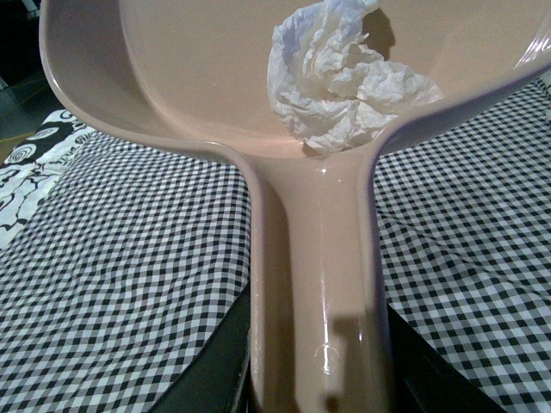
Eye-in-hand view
1. How far away does pixel (528, 245) sit from the point where this was shot?
Approx. 505 millimeters
2. Pixel (431, 299) and pixel (291, 194): distance?
Approx. 458 millimeters
3. what is distance of pixel (322, 15) to the camera
Approx. 136 millimeters
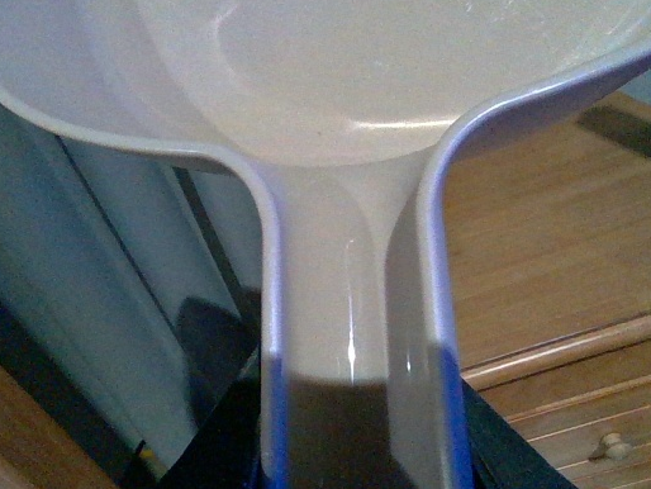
4. How far away does pixel (626, 409) sit from the point where this was shot?
Approx. 501 millimeters
5. Pixel (24, 309) and pixel (374, 469): distance?
Approx. 809 millimeters
6. what is distance of pixel (24, 309) to the camera
Approx. 739 millimeters
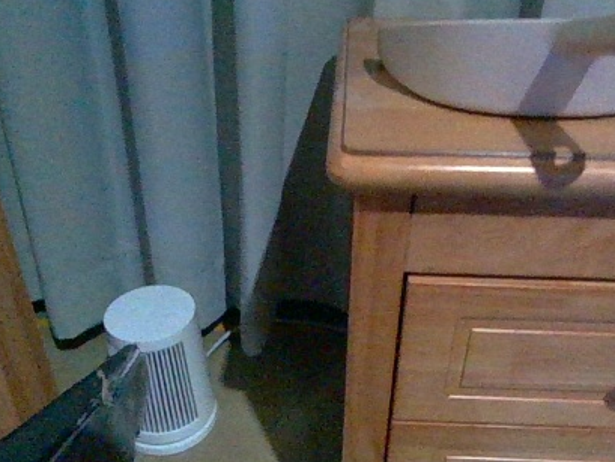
7. How far away does pixel (205, 59) sit from the point where this was shot?
Approx. 726 millimeters
8. Pixel (378, 137) and pixel (262, 175): distance?
Approx. 383 millimeters
9. what is distance of pixel (513, 259) to the camera
Approx. 396 millimeters
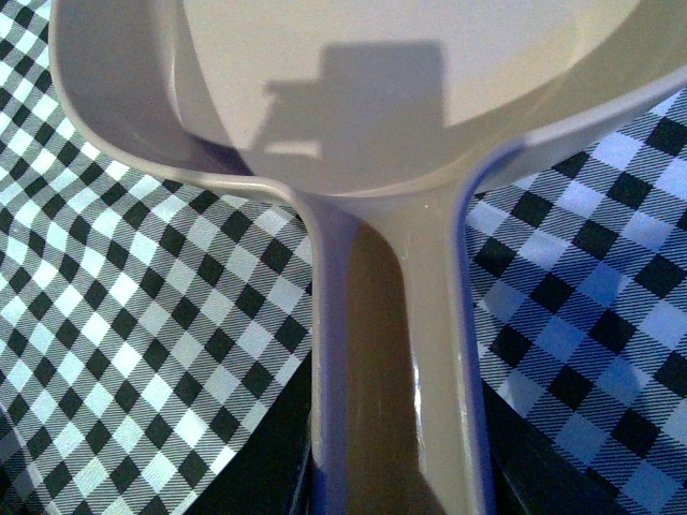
10. How far away does pixel (611, 302) sit from the point where this was shot?
Approx. 127 millimeters
11. Pixel (636, 258) and pixel (338, 344): distance?
Approx. 103 millimeters
12. what is distance of pixel (338, 344) to the camera
Approx. 77 millimeters
